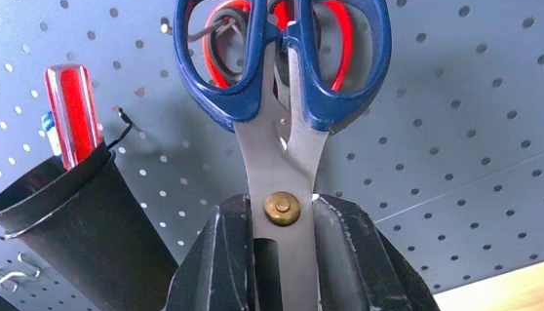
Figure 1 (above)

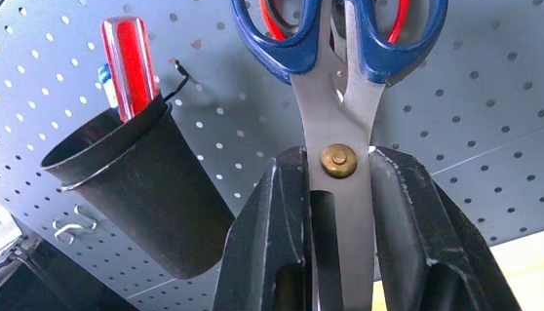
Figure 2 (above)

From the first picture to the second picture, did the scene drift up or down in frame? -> up
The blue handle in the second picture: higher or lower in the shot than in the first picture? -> higher
